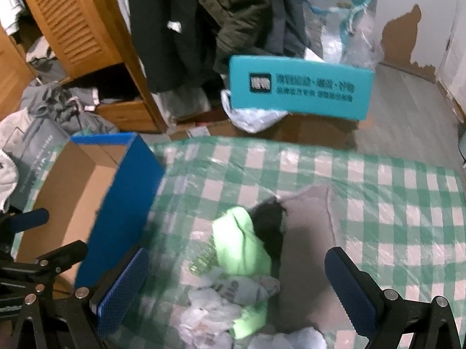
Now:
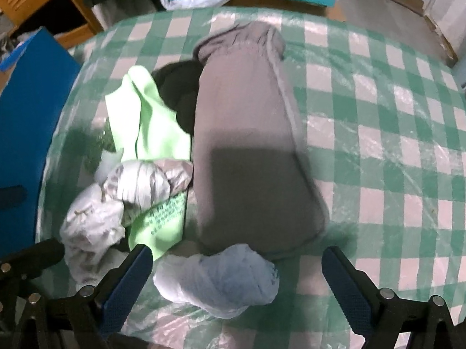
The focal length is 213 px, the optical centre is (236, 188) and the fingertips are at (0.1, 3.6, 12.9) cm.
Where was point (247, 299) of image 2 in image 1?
out of view
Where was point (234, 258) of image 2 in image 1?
[307, 334]
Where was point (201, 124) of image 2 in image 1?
[286, 256]
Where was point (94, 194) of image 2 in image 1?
[215, 298]
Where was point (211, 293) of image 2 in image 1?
out of view
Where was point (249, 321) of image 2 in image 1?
out of view
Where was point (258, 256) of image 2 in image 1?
[319, 333]
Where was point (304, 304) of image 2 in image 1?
out of view
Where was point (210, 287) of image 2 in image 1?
out of view
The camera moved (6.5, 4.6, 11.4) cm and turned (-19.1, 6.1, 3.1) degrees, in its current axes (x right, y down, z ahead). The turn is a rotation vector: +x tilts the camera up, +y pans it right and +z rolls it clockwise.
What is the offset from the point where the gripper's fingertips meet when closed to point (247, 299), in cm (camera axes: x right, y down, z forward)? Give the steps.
Same point in image 1: out of view, so can't triangulate
Depth by eye ≈ 11.9 cm
Right of the camera ≈ 0.7 cm
Down from the camera ≈ 6.8 cm
Offset = (right, down, depth) - fingertips = (0.7, 6.8, 11.9) - (0.1, 3.6, 12.9) = (0.6, 3.2, -1.0) cm
Between the fingers? no
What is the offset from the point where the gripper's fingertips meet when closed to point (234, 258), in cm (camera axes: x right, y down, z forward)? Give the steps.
Same point in image 1: (307, 334)
Lens distortion: too large to triangulate
Depth by eye ≈ 12.6 cm
Right of the camera ≈ -0.1 cm
Down from the camera ≈ 4.3 cm
Offset = (right, down, depth) - fingertips = (-0.1, 4.3, 12.6) - (0.1, 3.6, 12.9) = (-0.2, 0.7, -0.3) cm
Between the fingers? yes
